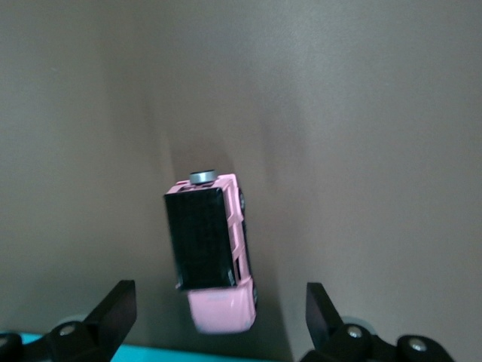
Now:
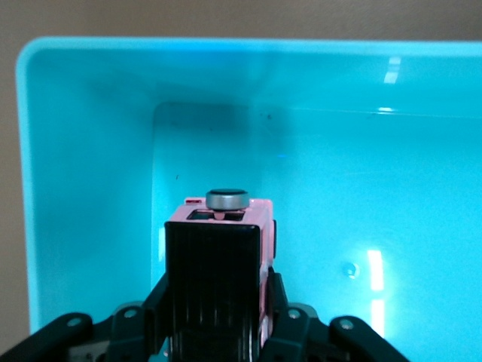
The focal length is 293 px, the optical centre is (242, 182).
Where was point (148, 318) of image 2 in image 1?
on the gripper
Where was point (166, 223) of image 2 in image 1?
moved
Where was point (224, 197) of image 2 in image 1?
moved
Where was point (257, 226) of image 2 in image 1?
moved
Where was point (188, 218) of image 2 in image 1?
moved
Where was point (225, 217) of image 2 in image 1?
moved
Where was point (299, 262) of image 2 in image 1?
out of view
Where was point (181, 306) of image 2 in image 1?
moved
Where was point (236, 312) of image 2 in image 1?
moved
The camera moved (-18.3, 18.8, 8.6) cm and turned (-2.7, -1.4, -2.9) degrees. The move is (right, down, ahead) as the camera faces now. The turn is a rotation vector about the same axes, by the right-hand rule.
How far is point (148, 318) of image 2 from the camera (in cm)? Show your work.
Match in image 1: it moves with the camera, so can't triangulate
Depth ≈ 11.6 cm
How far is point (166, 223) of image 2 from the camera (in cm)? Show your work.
Match in image 1: it moved, so can't triangulate
Depth ≈ 12.8 cm
